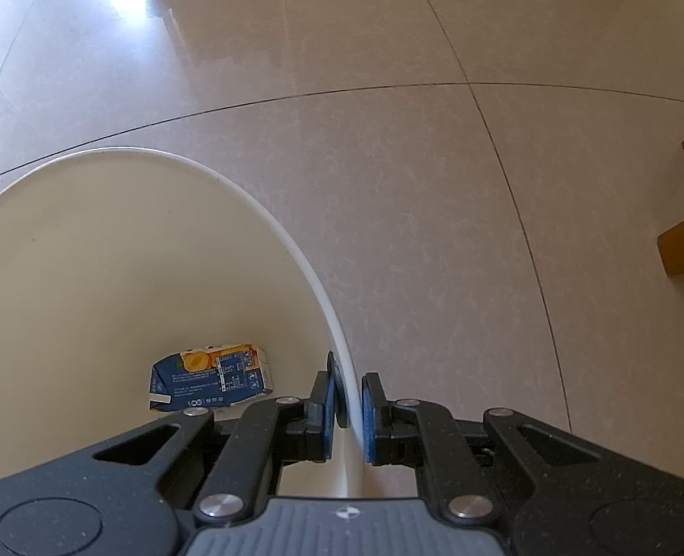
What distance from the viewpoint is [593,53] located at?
54.4cm

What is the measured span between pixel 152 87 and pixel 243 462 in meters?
0.567

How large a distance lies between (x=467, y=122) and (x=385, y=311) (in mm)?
262

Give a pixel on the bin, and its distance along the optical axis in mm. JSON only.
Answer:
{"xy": [77, 248], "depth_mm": 197}

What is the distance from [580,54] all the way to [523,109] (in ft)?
0.688

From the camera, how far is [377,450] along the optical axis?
0.092 meters

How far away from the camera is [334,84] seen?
0.494 metres

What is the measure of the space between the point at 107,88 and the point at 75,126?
72 millimetres

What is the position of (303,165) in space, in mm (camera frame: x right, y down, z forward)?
(-43, -125, 458)

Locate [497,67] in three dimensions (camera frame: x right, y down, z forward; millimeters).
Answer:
(217, -299, 515)

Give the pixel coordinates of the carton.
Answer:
[208, 376]

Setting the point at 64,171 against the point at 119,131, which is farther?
the point at 119,131

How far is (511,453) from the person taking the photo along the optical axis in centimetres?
7.1

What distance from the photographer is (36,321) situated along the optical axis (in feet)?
0.655

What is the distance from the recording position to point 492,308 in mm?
417

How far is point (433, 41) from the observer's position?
52.5 centimetres

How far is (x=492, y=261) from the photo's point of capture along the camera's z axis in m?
0.431

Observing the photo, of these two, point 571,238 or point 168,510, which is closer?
point 168,510

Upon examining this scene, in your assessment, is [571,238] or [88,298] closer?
[88,298]
